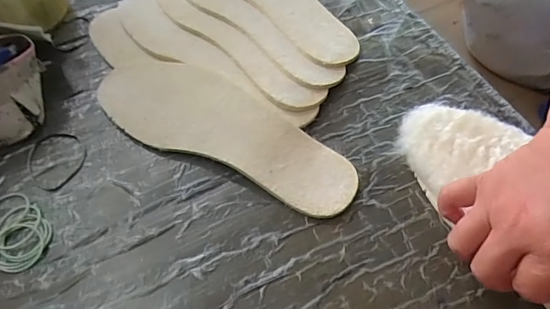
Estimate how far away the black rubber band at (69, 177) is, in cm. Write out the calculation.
Opposite edges: (26, 160), (85, 160)
Actual span ≈ 5.6 cm
Span in pixels = 85 - 26 = 59 px
Focal length ≈ 420 px
Depth = focal length × actual span / span in pixels = 420 × 5.6 / 59 = 39.9 cm
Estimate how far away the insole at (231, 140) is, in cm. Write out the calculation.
Opposite edges: (104, 76), (358, 187)
Actual span ≈ 26.5 cm
Span in pixels = √((358 - 104)² + (187 - 76)²) = 277 px
Depth = focal length × actual span / span in pixels = 420 × 26.5 / 277 = 40.2 cm
